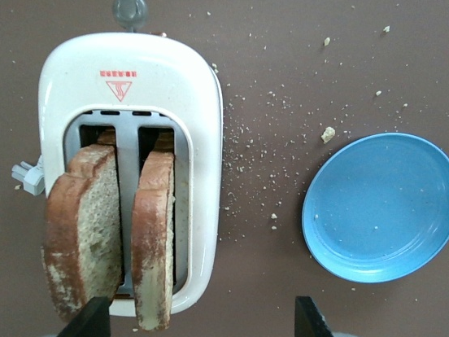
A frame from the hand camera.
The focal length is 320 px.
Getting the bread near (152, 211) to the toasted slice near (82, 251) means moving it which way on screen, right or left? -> Left.
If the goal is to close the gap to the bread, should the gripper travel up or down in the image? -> Up.
